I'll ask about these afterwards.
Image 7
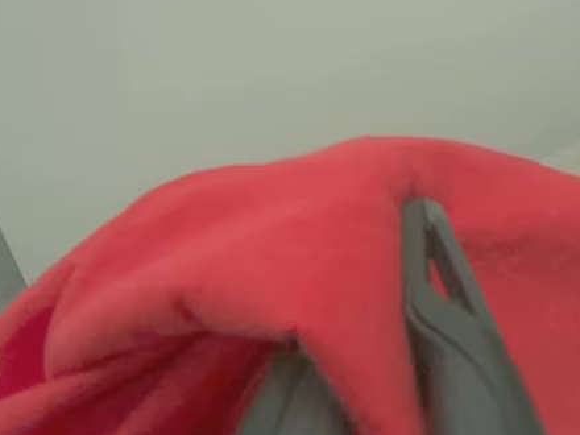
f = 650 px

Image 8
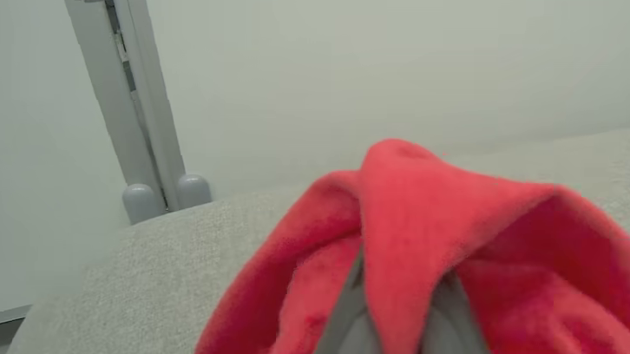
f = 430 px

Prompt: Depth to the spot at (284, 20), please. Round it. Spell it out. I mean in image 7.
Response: Twenty-five inches.

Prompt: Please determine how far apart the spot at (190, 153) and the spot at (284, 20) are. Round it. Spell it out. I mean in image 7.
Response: Six inches.

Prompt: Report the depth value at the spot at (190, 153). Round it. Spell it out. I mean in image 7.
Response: Twenty-five inches.

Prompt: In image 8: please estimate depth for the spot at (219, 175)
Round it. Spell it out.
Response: Twenty-five inches.

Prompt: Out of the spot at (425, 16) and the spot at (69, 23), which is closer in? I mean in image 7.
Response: The spot at (69, 23).

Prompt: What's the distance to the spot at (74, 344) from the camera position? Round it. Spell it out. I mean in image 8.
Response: Ten inches.

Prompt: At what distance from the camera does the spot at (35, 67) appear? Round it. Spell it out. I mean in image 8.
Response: Twenty-one inches.

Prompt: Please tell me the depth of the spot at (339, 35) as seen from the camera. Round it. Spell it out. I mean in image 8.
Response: Twenty-three inches.

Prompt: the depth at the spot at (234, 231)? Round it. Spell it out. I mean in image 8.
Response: Twelve inches.

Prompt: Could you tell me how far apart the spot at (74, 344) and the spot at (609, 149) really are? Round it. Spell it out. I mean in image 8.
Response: Seventeen inches.

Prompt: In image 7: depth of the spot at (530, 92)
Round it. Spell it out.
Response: Thirty-one inches.

